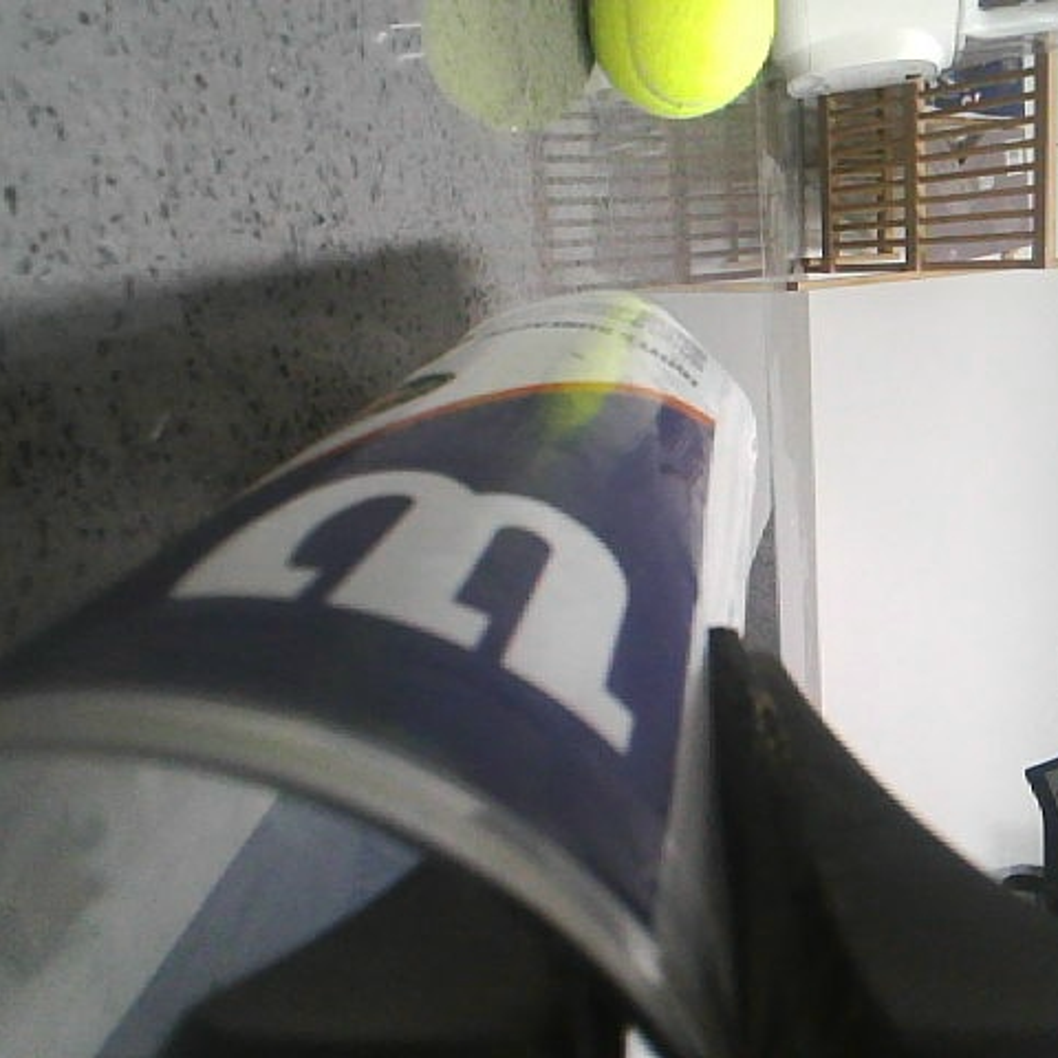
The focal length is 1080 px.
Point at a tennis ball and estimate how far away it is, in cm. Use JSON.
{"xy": [679, 56], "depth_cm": 34.4}
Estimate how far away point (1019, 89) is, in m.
1.049
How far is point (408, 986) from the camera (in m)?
0.055
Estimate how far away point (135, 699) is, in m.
0.072
